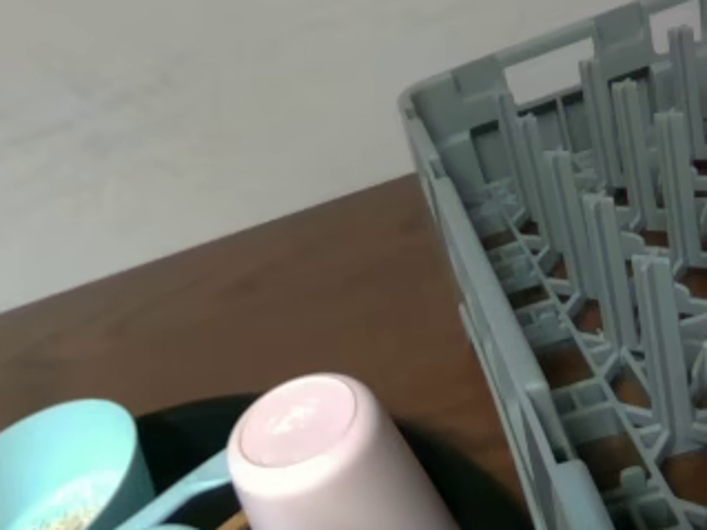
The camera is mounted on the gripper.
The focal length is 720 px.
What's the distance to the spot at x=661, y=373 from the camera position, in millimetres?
268 mm
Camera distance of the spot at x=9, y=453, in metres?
0.366 m
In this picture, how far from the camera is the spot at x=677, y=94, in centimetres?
40.8 cm
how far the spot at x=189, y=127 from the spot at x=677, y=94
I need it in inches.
14.2 in
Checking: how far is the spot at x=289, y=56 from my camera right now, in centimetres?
56.0 cm
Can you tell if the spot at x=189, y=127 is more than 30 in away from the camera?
Nope
